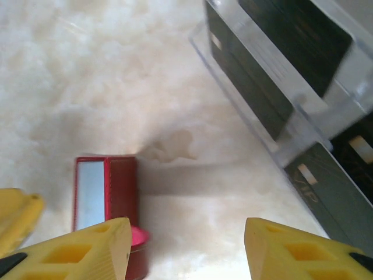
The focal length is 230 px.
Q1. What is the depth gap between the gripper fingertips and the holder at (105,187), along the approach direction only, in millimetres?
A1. 76

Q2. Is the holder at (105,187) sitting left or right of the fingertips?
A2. left

